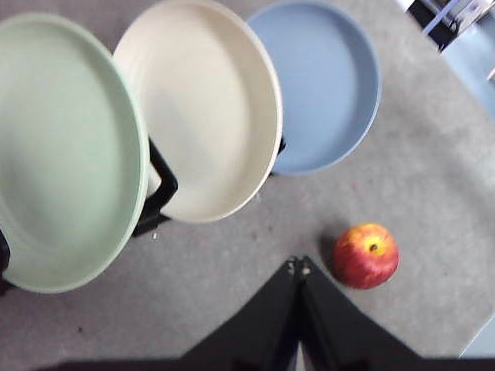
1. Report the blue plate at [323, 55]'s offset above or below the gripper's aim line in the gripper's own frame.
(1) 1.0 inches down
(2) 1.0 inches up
2
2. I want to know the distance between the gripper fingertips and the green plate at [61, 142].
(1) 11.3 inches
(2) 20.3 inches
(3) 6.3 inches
1
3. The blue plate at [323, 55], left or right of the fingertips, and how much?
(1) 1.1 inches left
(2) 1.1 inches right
2
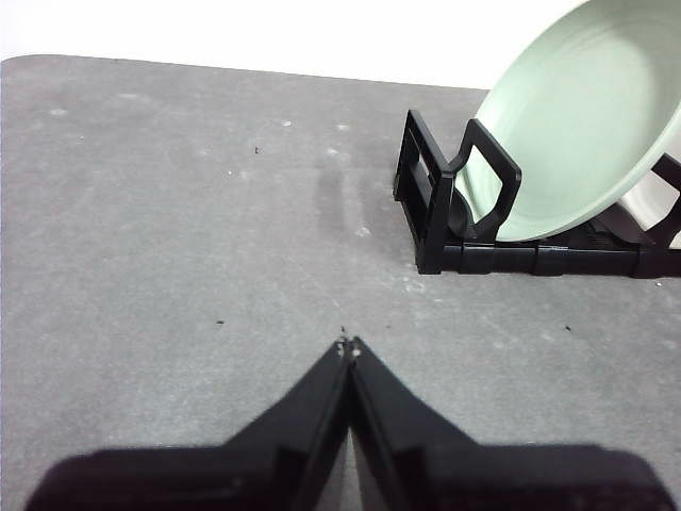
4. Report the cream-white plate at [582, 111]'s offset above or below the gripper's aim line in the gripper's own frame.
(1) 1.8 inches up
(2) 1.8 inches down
1
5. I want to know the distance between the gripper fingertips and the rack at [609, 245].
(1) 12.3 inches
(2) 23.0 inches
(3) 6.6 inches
1
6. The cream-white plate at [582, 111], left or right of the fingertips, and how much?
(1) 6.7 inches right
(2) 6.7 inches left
1
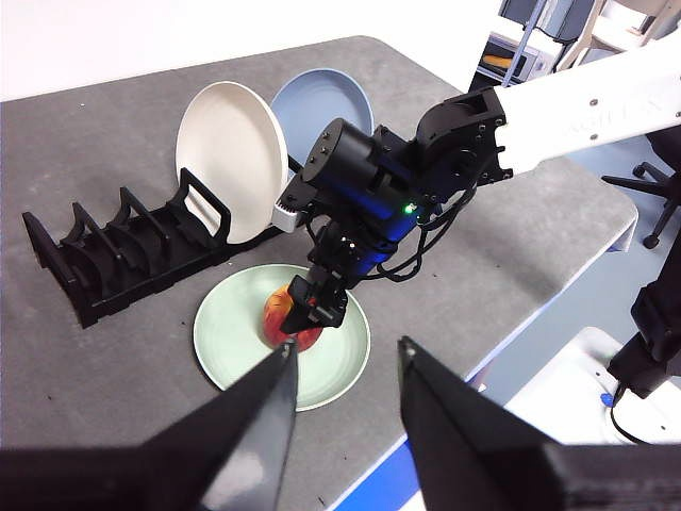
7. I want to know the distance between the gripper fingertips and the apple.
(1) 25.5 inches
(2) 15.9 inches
2
